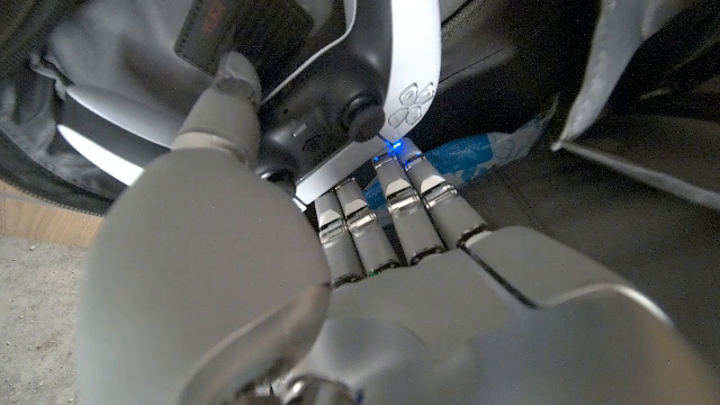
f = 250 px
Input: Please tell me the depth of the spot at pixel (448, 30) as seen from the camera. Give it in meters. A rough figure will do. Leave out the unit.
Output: 0.14
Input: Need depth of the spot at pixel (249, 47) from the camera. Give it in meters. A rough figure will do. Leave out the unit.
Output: 0.13
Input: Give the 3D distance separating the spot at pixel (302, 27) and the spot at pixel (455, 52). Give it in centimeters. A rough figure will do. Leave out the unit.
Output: 9
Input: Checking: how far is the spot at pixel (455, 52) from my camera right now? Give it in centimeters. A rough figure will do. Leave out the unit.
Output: 15
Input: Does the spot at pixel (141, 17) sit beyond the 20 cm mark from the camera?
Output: no
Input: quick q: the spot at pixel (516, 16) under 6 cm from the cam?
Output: no
